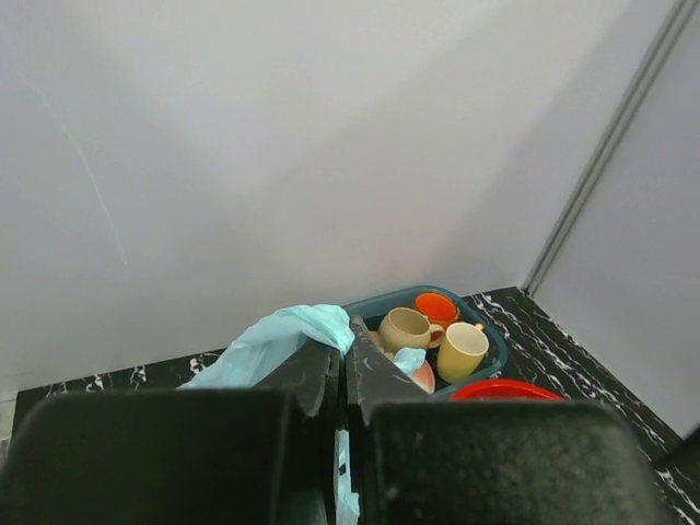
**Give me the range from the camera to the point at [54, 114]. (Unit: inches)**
Close to 18.3 inches.

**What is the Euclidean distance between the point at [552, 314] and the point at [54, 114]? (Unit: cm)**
approx 108.2 centimetres

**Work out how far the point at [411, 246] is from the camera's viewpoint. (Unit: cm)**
Depth: 87.3 centimetres.

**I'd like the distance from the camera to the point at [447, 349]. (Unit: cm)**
The depth is 79.6 centimetres.

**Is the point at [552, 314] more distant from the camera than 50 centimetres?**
yes

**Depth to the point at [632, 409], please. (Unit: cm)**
The point at [632, 409] sits about 86.5 centimetres away.

